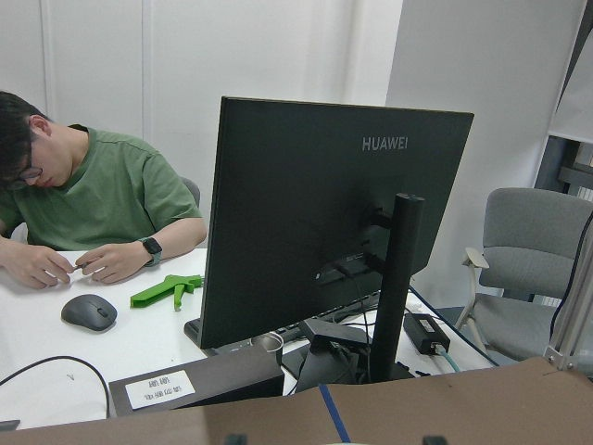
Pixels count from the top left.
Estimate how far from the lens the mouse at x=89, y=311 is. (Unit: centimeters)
78.5 centimeters
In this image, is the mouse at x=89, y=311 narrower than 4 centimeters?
no
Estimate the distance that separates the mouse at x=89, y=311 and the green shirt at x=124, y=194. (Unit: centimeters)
45.8 centimeters
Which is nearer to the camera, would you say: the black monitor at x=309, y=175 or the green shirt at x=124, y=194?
the black monitor
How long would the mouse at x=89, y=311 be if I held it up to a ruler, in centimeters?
9.8 centimeters
